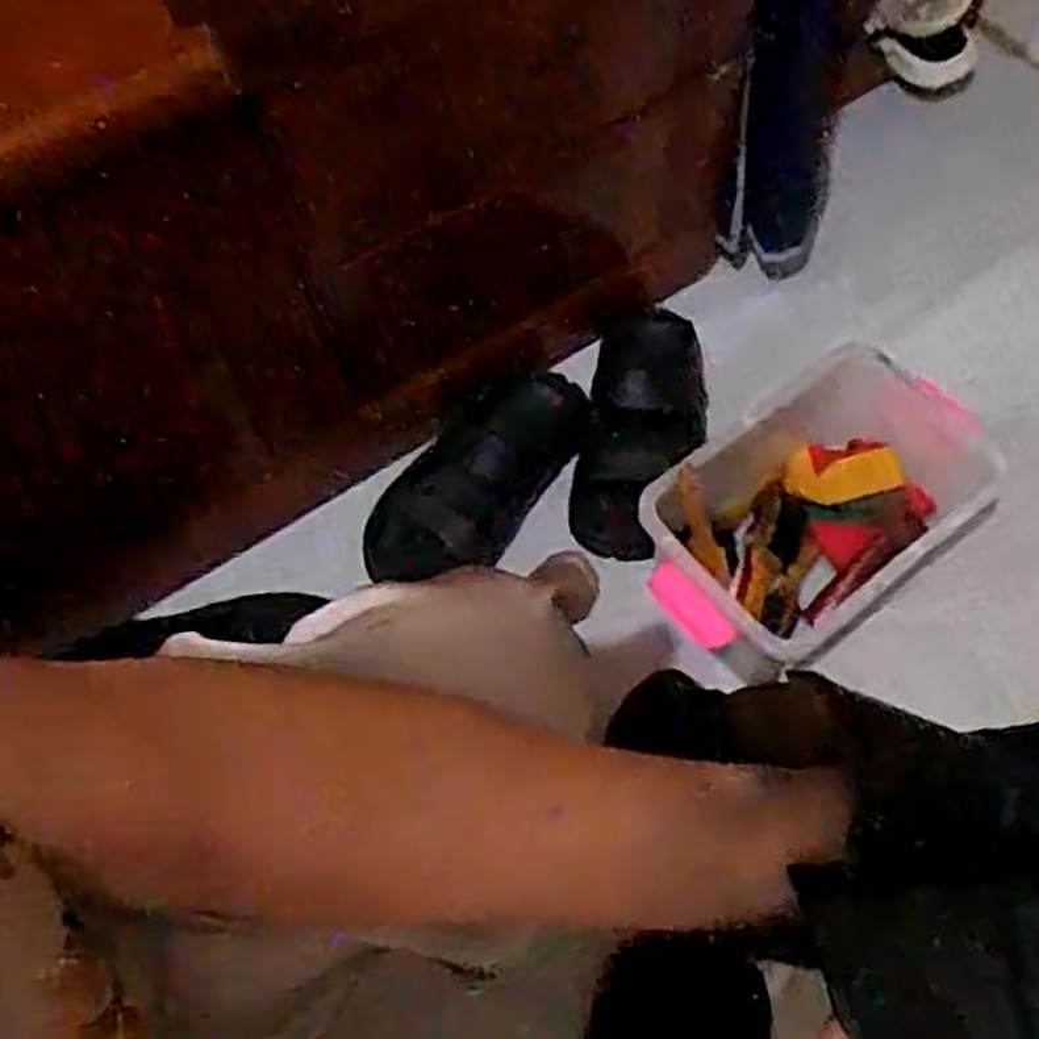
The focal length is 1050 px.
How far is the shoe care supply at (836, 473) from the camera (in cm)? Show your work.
Opposite edges: (781, 481), (905, 473)
Physical span: about 11.4 cm
Span in the image = sqrt((905 - 781)^2 + (481 - 473)^2) = 124 px
Depth = focal length * physical span / span in the image = 1050 * 11.4 / 124 = 96.5 cm
